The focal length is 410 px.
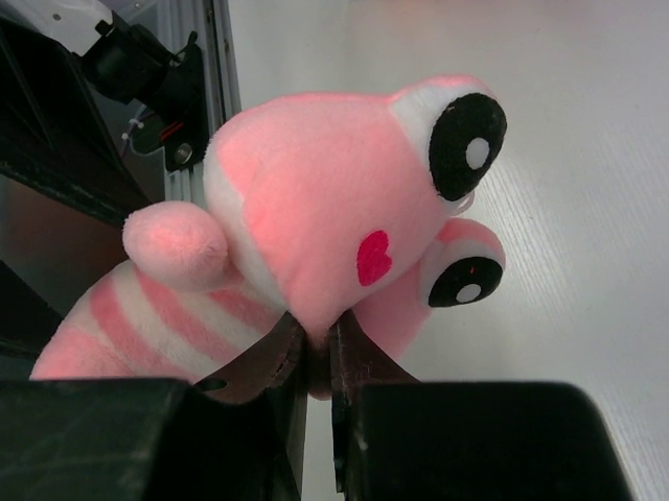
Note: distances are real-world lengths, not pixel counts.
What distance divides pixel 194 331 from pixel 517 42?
0.413m

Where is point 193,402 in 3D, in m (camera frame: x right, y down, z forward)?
(-0.013, 0.013, 0.036)

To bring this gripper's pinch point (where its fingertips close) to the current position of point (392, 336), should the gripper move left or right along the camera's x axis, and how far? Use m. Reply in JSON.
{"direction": "right", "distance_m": 0.026}

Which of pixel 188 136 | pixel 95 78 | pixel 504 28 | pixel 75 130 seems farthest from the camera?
pixel 188 136

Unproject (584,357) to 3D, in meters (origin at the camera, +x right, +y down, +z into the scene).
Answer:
(0.187, 0.078, 0.309)

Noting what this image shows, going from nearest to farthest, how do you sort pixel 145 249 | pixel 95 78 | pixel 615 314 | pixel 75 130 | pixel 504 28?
pixel 145 249
pixel 75 130
pixel 615 314
pixel 504 28
pixel 95 78

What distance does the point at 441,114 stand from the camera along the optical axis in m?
0.119

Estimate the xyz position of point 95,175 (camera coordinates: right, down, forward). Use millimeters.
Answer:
(-77, -25, 130)

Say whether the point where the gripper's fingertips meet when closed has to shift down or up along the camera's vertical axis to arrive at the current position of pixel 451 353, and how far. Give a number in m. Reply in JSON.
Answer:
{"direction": "down", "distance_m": 0.065}

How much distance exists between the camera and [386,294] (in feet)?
0.464

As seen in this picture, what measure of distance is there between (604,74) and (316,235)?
37.3cm

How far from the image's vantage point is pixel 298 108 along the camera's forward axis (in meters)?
0.124

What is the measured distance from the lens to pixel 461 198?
129 mm

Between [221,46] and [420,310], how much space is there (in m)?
0.567

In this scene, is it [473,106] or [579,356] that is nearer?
[473,106]

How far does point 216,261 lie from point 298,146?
4.1 cm

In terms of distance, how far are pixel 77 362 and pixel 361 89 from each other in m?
0.411

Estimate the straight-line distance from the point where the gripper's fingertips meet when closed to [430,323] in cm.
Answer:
23.4

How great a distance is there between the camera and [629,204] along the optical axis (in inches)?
12.72

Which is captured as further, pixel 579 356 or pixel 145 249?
pixel 579 356

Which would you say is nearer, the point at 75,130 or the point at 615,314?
the point at 75,130

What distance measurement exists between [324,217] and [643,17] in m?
0.413

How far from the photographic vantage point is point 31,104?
12.9 cm

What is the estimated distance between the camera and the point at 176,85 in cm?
52.5

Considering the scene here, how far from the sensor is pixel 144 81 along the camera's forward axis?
483mm

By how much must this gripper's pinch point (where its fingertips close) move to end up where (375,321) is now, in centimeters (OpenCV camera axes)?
(1.9, 0.5, -0.4)

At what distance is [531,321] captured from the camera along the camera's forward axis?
0.330 meters
